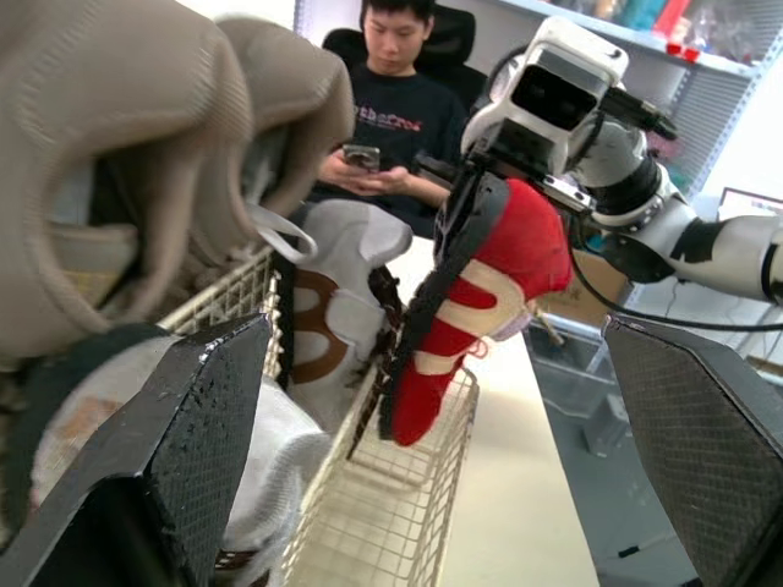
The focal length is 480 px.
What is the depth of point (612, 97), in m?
0.280
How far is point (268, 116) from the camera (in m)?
0.197
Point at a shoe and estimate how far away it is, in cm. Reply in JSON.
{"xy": [502, 259], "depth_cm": 21.8}
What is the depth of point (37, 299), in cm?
12.4
